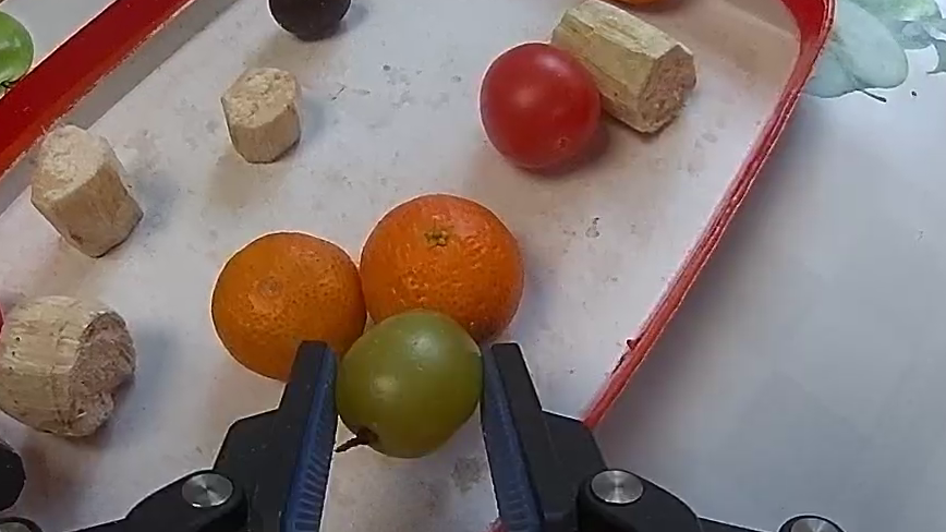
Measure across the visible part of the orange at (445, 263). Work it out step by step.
True size ≈ 3.5 cm
Opposite edges: (364, 247), (523, 280)
Size in the image = √((523 − 364)² + (280 − 247)²) = 162 px
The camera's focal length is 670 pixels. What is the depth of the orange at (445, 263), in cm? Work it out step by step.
Distance from the camera = focal length × true size / size in the image = 670 × 3.5 / 162 = 14.5 cm
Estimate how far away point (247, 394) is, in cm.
15.7
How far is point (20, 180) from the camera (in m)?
0.216
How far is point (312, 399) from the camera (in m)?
0.099
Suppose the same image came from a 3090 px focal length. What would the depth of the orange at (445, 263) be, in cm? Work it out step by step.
Distance from the camera = focal length × true size / size in the image = 3090 × 3.5 / 162 = 66.8 cm
